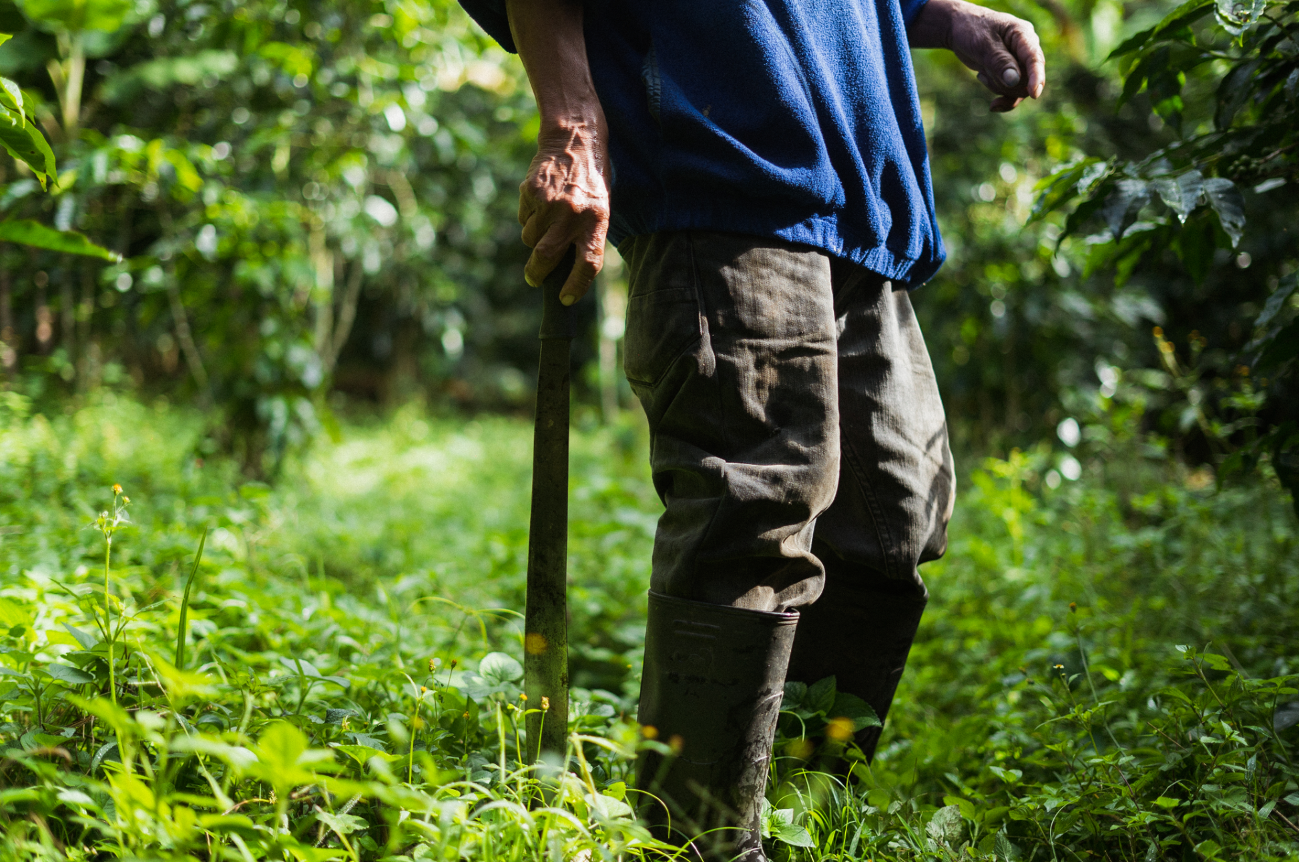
Give me the depth of the machete. A rough figure will do.
979 millimetres

How far does the rubber boot at <858, 638> lie from the point of view of this shot? A rough figure will do.
1098 millimetres

Any idea how far the machete at <551, 532> is from the rubber boot at <858, 638>? A rough figure will do.
377 millimetres

Could you estimate how far the spot at <850, 524> is from the camera? A rough figure will do.
1060 millimetres

depth of the spot at <773, 82>
A rough figure will do.
934 millimetres

